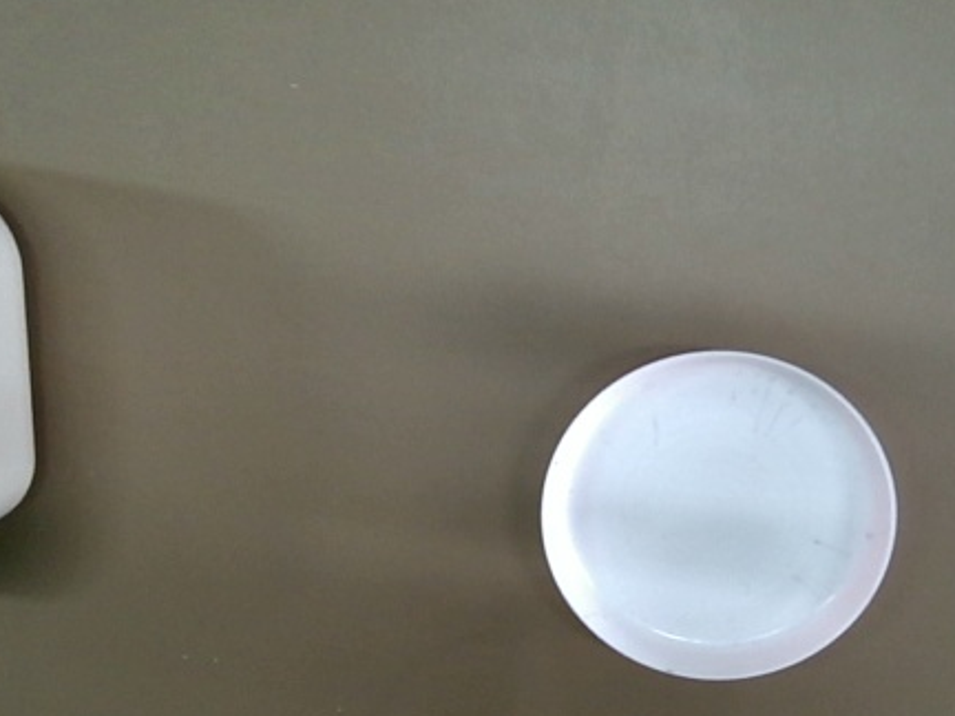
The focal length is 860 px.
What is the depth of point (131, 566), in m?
0.522
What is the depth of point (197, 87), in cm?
42.9
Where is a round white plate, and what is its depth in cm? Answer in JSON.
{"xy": [723, 502], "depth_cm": 46.5}
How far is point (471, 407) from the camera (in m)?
0.466
